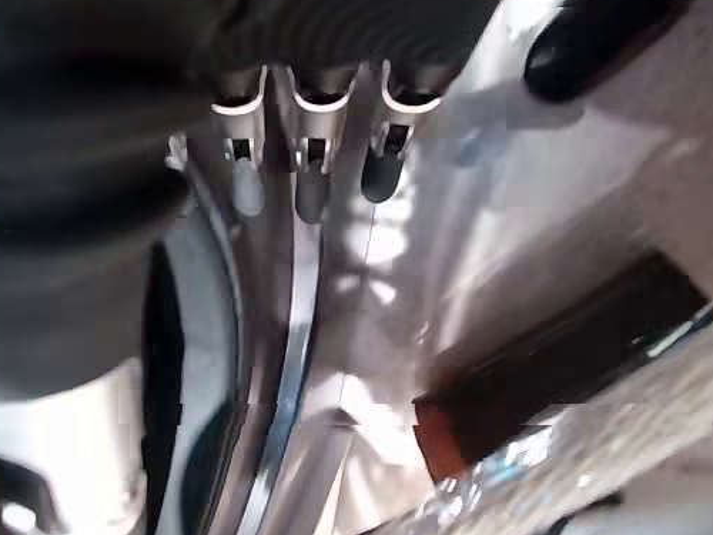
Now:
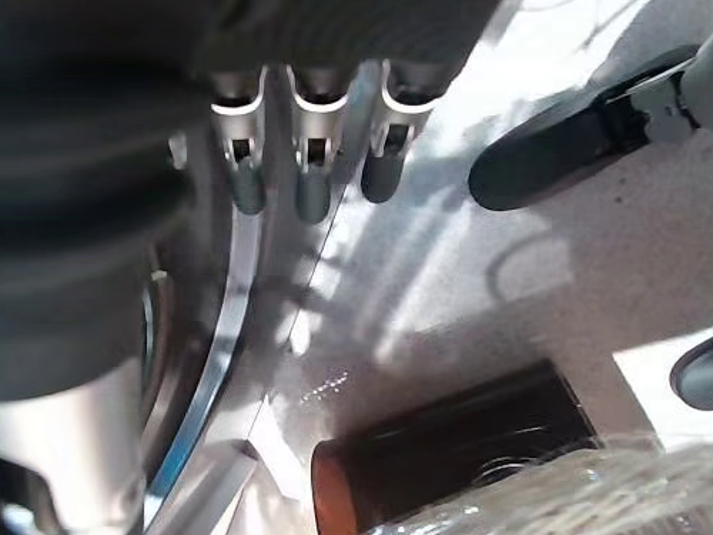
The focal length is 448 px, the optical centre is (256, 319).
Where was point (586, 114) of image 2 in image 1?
out of view
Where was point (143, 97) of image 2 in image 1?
on the gripper
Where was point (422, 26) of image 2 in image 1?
on the gripper
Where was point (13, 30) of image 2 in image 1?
on the gripper
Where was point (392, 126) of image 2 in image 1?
on the gripper
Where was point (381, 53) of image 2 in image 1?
on the gripper
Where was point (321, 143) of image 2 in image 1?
on the gripper
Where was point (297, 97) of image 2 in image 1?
on the gripper
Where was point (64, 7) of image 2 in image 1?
on the gripper
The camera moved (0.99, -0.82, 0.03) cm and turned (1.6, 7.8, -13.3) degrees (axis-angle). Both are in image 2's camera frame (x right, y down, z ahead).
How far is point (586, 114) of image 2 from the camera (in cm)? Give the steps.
Match in image 1: out of view, so can't triangulate
Depth ≈ 14.5 cm
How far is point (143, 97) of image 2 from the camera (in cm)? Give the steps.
Match in image 1: it moves with the camera, so can't triangulate
Depth ≈ 4.9 cm
